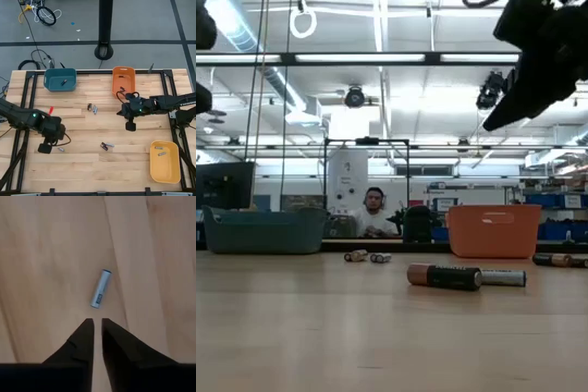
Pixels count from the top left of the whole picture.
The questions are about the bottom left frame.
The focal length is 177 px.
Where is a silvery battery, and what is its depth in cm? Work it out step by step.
Pixel: (101, 289)
Edges: (94, 307), (107, 270)
Apparent size = sqrt((107 - 94)^2 + (307 - 270)^2) = 39 px
True size: about 4.4 cm
Depth = focal length * true size / apparent size = 177 * 4.4 / 39 = 20.0 cm
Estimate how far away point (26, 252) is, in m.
0.186
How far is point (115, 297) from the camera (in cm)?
20.4
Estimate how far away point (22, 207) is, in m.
0.179
